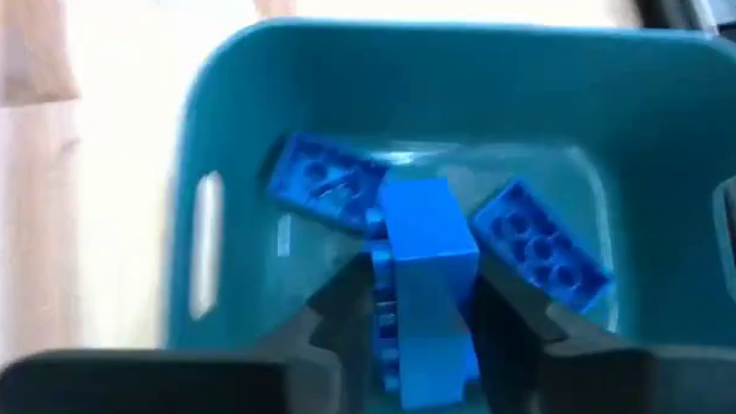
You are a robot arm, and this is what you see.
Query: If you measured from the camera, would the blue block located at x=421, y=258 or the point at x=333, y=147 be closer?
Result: the blue block located at x=421, y=258
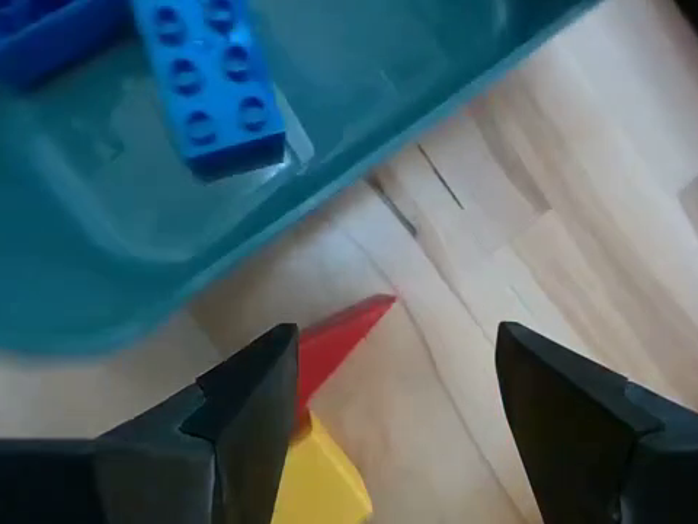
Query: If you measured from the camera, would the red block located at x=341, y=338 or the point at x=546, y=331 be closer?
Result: the red block located at x=341, y=338
